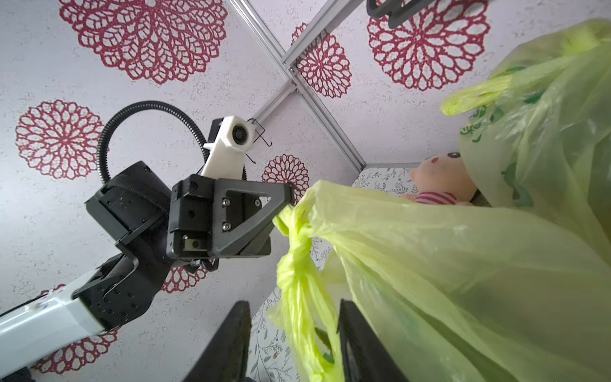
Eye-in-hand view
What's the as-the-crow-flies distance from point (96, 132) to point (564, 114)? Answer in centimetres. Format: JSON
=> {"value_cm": 79.3}
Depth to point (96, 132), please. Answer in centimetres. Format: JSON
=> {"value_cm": 52.9}
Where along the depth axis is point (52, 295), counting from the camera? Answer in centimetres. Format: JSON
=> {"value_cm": 25.3}
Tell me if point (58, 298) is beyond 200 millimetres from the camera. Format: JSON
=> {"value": true}
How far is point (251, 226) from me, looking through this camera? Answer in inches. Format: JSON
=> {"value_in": 7.6}
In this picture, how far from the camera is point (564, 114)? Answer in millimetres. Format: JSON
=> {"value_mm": 180}
